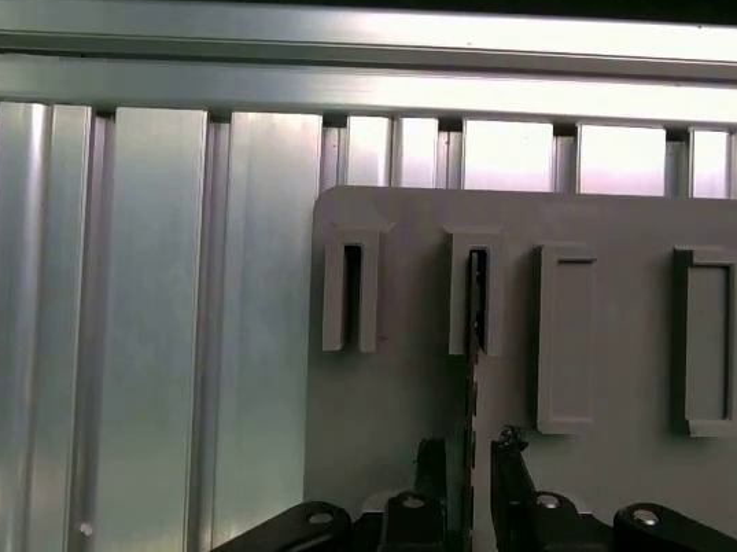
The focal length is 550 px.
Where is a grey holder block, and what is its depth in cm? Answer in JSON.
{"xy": [708, 273], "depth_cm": 17.1}
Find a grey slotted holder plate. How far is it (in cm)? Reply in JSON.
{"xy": [721, 420], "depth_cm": 16.9}
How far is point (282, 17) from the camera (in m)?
0.184
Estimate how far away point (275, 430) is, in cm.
18.2
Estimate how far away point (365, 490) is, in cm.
17.7
